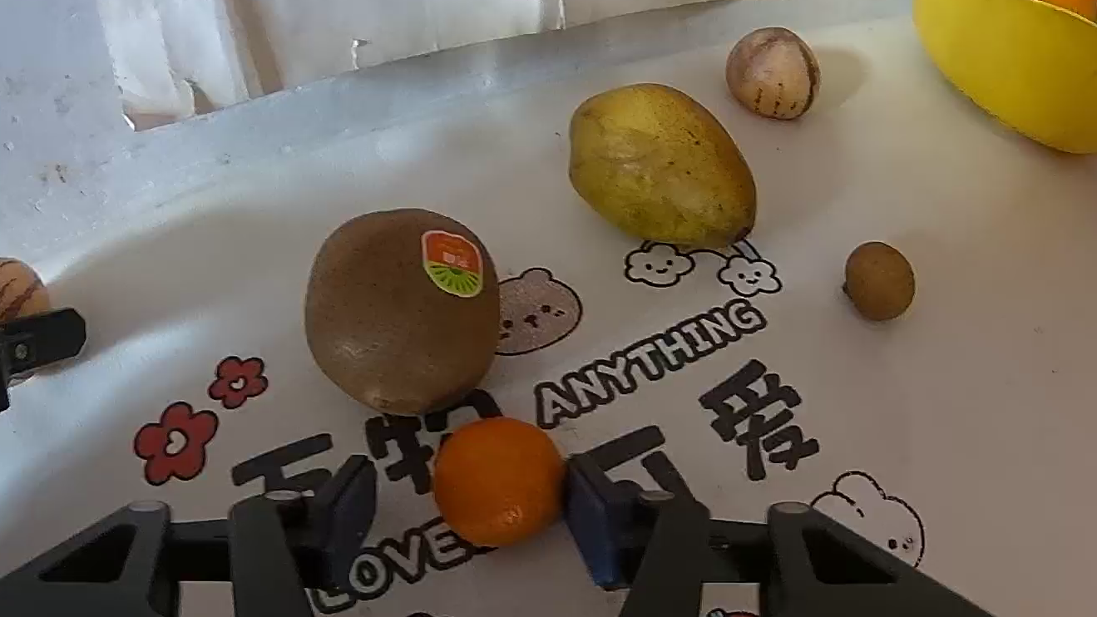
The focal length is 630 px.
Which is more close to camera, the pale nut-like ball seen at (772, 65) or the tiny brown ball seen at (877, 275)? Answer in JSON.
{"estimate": "tiny brown ball"}
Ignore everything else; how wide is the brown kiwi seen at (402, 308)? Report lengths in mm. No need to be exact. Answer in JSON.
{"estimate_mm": 55}
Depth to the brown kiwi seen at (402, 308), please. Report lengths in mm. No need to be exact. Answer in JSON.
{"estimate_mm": 160}
